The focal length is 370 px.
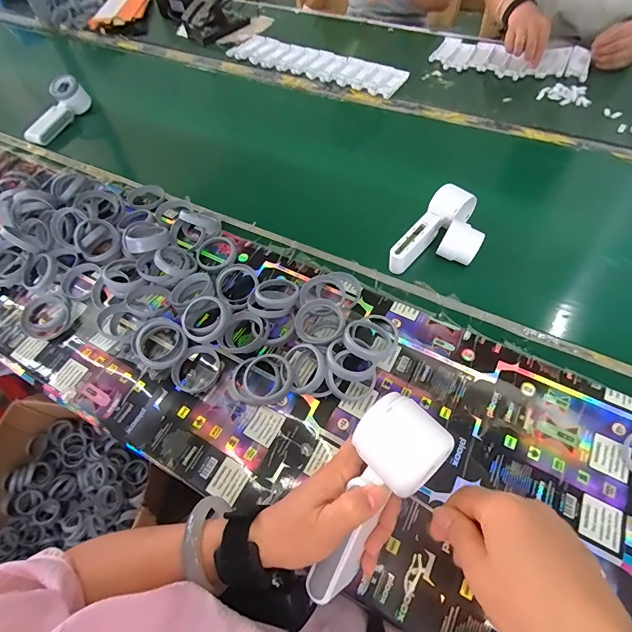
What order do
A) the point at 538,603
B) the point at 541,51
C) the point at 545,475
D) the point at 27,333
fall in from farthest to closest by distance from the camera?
1. the point at 541,51
2. the point at 27,333
3. the point at 545,475
4. the point at 538,603

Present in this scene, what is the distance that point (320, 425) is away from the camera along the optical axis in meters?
0.426

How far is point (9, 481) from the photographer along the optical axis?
98.7 cm

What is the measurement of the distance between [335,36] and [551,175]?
80.5 cm

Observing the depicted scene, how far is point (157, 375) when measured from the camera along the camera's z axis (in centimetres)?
47.6

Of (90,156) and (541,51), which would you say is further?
(90,156)

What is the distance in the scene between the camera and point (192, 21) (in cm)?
91.6

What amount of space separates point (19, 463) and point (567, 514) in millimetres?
1258

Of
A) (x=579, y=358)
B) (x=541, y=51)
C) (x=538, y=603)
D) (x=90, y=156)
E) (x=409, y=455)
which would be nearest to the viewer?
(x=538, y=603)

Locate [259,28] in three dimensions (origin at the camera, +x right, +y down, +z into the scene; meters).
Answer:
(-0.144, -0.736, 0.957)

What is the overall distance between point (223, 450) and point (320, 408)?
0.385 ft

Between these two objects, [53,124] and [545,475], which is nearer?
[545,475]

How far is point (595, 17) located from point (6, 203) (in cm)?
123.4

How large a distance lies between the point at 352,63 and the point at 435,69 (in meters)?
0.184

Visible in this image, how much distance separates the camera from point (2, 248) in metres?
0.581

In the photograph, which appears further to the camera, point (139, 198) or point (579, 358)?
point (139, 198)

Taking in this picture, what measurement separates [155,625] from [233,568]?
61 millimetres

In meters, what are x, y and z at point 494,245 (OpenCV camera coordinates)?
(0.675, -0.266, 1.416)

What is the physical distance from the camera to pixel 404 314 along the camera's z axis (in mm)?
489

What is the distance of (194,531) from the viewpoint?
305 millimetres

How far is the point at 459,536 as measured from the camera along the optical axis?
0.243 meters

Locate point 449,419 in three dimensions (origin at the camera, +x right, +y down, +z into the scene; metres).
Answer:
(0.150, 0.116, 0.422)

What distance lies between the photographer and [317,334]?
1.594 ft
